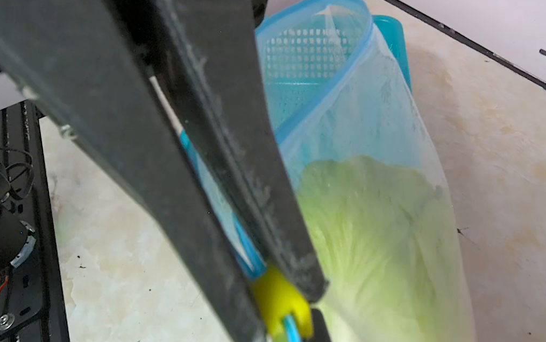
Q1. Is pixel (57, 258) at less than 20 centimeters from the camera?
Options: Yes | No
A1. No

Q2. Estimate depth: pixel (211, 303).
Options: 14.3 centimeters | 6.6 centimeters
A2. 6.6 centimeters

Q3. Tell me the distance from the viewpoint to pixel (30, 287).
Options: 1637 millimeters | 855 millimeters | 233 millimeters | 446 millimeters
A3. 446 millimeters

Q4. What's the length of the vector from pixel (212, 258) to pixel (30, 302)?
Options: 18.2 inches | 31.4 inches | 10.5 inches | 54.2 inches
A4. 18.2 inches

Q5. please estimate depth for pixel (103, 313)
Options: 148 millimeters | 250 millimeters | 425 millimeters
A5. 425 millimeters

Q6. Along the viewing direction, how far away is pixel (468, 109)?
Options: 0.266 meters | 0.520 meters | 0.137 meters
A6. 0.520 meters

